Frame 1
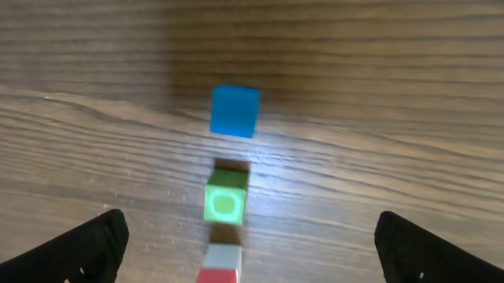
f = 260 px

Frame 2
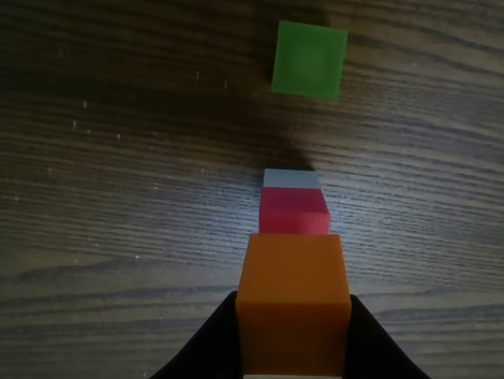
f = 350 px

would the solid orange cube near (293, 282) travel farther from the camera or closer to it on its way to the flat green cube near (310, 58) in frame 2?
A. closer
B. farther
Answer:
B
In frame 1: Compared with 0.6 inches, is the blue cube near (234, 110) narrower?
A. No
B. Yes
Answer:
A
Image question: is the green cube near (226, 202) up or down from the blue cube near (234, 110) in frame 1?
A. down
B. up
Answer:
A
